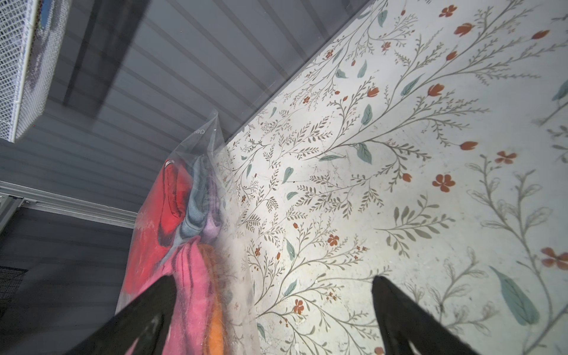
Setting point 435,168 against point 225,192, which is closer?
point 435,168

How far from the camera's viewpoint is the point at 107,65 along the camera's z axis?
1.340ft

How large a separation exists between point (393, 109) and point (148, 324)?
0.305 meters

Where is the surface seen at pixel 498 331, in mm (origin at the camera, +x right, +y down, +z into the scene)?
(161, 106, 144)

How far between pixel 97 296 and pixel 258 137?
29.68 inches

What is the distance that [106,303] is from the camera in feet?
2.216

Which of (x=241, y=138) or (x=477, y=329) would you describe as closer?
(x=477, y=329)

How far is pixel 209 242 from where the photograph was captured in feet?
1.357

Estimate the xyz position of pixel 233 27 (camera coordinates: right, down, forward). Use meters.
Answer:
(-0.083, -0.263, 0.380)

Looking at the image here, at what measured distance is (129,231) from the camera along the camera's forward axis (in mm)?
825

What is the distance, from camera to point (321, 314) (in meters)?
0.234

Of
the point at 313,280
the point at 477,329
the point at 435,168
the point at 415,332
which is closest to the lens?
the point at 415,332

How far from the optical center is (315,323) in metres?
0.235

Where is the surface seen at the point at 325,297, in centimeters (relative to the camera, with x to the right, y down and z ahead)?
(5.8, 13.6, 23.7)

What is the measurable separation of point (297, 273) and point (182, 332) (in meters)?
0.199

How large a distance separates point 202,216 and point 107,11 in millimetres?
380

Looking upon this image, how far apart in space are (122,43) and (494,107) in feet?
1.867

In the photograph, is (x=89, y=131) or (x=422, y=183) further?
(x=89, y=131)

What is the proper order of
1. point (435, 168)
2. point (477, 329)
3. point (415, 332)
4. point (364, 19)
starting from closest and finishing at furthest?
point (415, 332) < point (477, 329) < point (435, 168) < point (364, 19)

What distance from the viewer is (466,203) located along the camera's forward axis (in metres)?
0.180

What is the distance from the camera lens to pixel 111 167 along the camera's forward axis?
2.048 ft

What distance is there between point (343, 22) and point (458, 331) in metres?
0.456

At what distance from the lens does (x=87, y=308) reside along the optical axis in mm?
639
